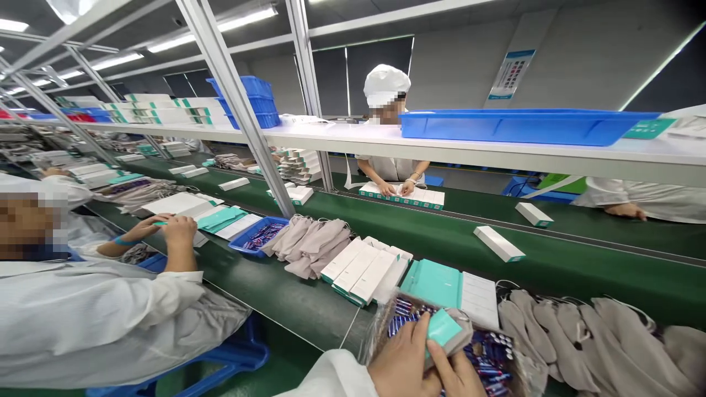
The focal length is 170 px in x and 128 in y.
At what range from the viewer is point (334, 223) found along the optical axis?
1.873ft

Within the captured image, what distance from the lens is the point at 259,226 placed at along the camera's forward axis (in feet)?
2.414

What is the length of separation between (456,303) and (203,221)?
1023mm

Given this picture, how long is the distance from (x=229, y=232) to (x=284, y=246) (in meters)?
0.333

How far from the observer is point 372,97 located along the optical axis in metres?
0.677

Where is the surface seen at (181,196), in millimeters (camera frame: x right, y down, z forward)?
(-946, 6, 915)

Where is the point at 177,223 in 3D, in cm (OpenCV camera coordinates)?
(-59.3, 12.1, 56.1)

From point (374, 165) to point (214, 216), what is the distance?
89.4cm

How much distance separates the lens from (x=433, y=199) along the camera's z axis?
34.39 inches

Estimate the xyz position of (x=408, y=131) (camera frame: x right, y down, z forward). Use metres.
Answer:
(0.111, -0.187, 0.380)

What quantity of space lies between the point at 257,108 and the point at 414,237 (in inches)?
31.53

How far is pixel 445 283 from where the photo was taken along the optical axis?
1.605 ft

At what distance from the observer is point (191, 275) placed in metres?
0.474

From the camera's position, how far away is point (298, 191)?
0.988 m

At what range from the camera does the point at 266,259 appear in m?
0.646

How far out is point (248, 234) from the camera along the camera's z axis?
690mm
